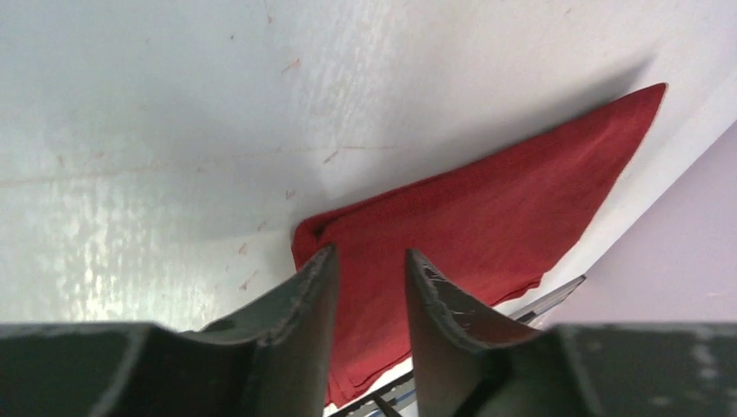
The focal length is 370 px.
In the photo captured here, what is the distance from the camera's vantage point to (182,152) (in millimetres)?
97

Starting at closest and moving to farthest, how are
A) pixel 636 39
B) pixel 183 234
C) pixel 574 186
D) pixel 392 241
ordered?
pixel 183 234 < pixel 392 241 < pixel 636 39 < pixel 574 186

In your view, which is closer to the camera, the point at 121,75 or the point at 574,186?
the point at 121,75

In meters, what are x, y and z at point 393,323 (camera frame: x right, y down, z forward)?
(0.016, 0.078, 0.258)

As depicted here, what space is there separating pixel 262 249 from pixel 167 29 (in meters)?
0.083

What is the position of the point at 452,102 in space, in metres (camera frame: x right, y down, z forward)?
(0.032, -0.043, 0.147)

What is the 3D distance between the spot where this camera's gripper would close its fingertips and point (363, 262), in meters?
0.033

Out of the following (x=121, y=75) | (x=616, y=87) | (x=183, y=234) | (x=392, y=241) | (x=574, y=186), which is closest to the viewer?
(x=121, y=75)

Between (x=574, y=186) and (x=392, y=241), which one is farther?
(x=574, y=186)

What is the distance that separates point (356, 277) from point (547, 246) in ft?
0.679

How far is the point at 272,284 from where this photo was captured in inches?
6.32

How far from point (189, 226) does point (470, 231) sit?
0.156 meters

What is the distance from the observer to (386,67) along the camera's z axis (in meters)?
0.117

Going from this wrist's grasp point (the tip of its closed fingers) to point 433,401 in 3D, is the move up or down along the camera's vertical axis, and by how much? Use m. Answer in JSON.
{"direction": "down", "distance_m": 0.026}

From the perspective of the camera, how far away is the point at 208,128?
9.7cm

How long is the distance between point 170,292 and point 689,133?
1.848 feet

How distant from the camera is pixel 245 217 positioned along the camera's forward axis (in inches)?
4.96

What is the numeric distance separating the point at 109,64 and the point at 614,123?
245mm

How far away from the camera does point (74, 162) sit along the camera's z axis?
8.4 centimetres

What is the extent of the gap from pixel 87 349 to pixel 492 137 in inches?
7.10

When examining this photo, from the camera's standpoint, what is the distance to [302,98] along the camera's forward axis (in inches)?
4.22

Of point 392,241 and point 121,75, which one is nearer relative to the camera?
point 121,75

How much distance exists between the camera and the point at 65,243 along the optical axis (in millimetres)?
96

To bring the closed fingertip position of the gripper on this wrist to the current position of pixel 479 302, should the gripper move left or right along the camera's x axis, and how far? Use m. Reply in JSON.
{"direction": "right", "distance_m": 0.028}

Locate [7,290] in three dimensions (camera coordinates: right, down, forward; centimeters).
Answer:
(-9.3, 2.1, 9.5)

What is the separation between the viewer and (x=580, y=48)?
0.574 ft

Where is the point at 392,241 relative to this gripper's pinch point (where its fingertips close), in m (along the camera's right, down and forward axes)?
(0.012, -0.002, 0.031)
